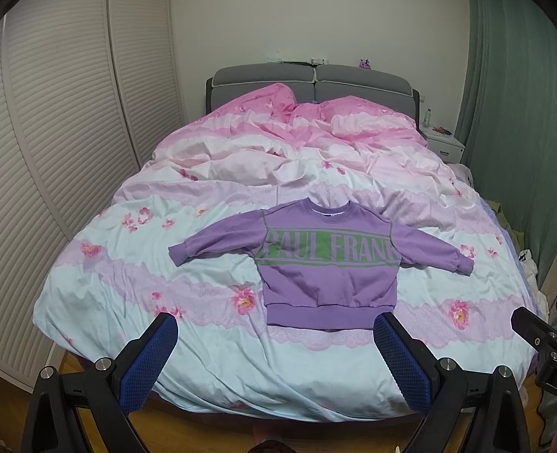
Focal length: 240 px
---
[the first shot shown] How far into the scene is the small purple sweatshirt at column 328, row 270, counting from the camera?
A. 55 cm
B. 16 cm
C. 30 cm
A
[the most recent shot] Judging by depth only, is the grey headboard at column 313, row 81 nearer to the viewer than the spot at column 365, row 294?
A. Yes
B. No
B
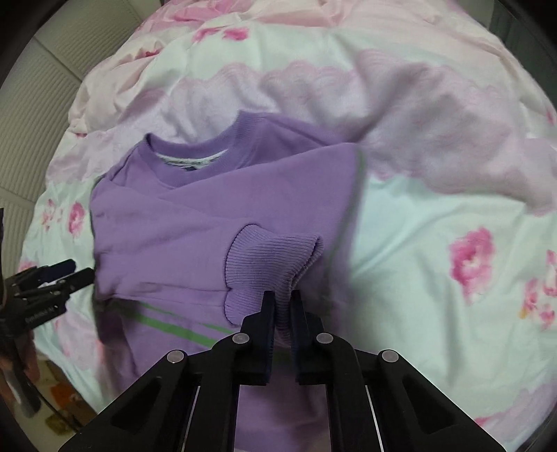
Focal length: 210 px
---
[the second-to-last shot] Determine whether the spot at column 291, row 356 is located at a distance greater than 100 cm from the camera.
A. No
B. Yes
A
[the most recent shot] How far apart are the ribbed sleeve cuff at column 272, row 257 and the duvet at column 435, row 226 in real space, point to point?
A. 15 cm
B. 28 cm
A
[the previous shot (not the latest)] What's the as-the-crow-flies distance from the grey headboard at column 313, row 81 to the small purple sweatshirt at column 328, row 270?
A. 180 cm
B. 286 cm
A
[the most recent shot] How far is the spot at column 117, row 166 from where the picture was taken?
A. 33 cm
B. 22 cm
B
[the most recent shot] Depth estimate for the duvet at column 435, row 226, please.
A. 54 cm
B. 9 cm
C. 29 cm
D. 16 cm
D
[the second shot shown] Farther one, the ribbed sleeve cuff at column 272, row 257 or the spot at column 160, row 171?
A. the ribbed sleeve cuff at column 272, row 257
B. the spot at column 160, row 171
B
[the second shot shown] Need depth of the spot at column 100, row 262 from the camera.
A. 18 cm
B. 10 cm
A
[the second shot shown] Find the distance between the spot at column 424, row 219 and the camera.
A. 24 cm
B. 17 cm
B
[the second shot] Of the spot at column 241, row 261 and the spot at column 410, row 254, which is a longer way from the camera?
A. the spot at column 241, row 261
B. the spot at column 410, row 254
B
